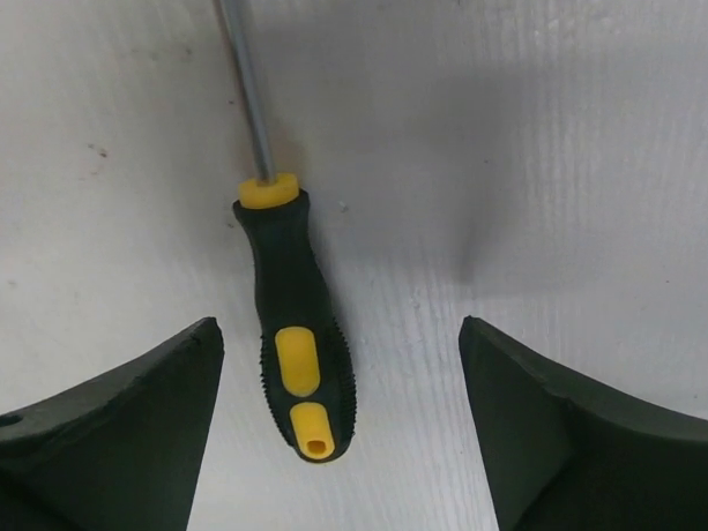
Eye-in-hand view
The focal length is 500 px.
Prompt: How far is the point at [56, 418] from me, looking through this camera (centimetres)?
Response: About 7.4 cm from the camera.

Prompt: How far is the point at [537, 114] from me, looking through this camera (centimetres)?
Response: About 13.1 cm from the camera.

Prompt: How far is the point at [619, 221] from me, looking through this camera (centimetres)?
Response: About 14.5 cm from the camera.

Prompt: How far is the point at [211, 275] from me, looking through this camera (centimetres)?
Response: About 16.7 cm from the camera.

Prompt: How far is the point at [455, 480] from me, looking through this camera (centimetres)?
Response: About 21.5 cm from the camera.

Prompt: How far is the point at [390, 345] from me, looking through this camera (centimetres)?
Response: About 17.7 cm from the camera.

